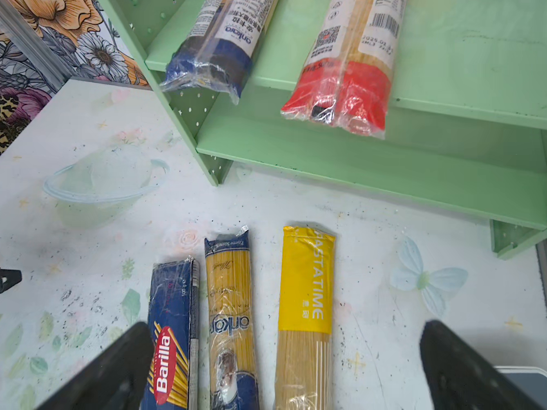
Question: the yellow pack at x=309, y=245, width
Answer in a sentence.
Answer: The width of the yellow pack at x=309, y=245 is 7.8cm.

